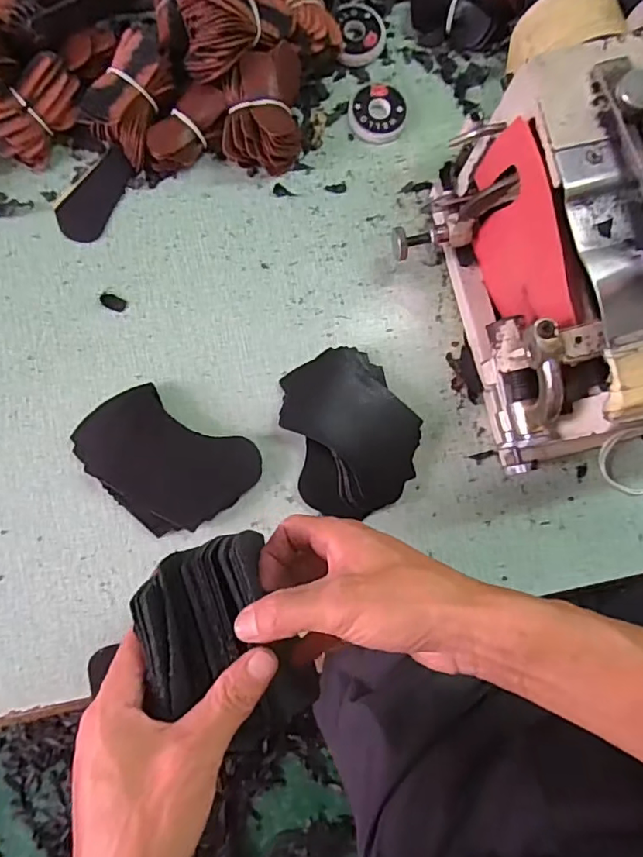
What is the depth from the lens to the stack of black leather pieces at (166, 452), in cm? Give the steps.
Edge pixels: (109, 398), (226, 510)
True span across the view ≈ 12.4 cm
Span in the image = √((226 - 109)² + (510 - 398)²) = 162 px
Focal length ≈ 530 px
Depth = focal length · true span / span in the image = 530 · 12.4 / 162 = 40.6 cm
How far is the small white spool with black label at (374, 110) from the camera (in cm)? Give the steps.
Edge pixels: (377, 83), (377, 144)
True span across the view ≈ 5.1 cm
Span in the image = 144 - 83 = 61 px
Depth = focal length · true span / span in the image = 530 · 5.1 / 61 = 44.3 cm
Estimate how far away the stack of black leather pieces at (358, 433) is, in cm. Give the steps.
Edge pixels: (352, 347), (353, 519)
True span across the view ≈ 13.6 cm
Span in the image = √((353 - 352)² + (519 - 347)²) = 172 px
Depth = focal length · true span / span in the image = 530 · 13.6 / 172 = 41.9 cm
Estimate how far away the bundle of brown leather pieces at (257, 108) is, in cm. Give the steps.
Edge pixels: (277, 44), (276, 176)
True span across the view ≈ 10.5 cm
Span in the image = √((277 - 276)² + (176 - 44)²) = 132 px
Depth = focal length · true span / span in the image = 530 · 10.5 / 132 = 42.2 cm
